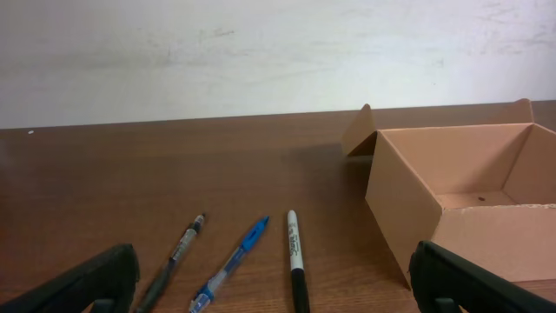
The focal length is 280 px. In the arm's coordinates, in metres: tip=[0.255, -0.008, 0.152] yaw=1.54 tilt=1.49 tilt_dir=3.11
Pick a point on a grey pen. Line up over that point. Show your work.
Grey pen: pixel (159, 283)
Where the gripper would land: below the image
Offset right in the image ≈ -0.114 m
Offset up in the image ≈ 0.100 m
Image right, in the arm's axes = (cos(yaw), sin(yaw)) = (cos(1.54), sin(1.54)) = (0.031, 1.000)
Image up, in the arm's axes = (-sin(yaw), cos(yaw)) = (-1.000, 0.031)
Move = offset right × image right + offset up × image up = -0.114 × (0.031, 1.000) + 0.100 × (-1.000, 0.031) = (-0.104, -0.111) m
Target = tip + move = (0.255, -0.008) + (-0.104, -0.111) = (0.151, -0.119) m
Distance to move = √((-0.104)² + (-0.111)²) = 0.152 m
Lined up before moving (within 0.02 m)? 0.152 ≥ 0.02, so no
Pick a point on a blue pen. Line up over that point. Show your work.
Blue pen: pixel (203, 299)
Where the gripper would land: below the image
Offset right in the image ≈ -0.068 m
Offset up in the image ≈ 0.083 m
Image right, in the arm's axes = (cos(yaw), sin(yaw)) = (cos(1.54), sin(1.54)) = (0.031, 1.000)
Image up, in the arm's axes = (-sin(yaw), cos(yaw)) = (-1.000, 0.031)
Move = offset right × image right + offset up × image up = -0.068 × (0.031, 1.000) + 0.083 × (-1.000, 0.031) = (-0.085, -0.065) m
Target = tip + move = (0.255, -0.008) + (-0.085, -0.065) = (0.170, -0.073) m
Distance to move = √((-0.085)² + (-0.065)²) = 0.107 m
Lined up before moving (within 0.02 m)? 0.107 ≥ 0.02, so no
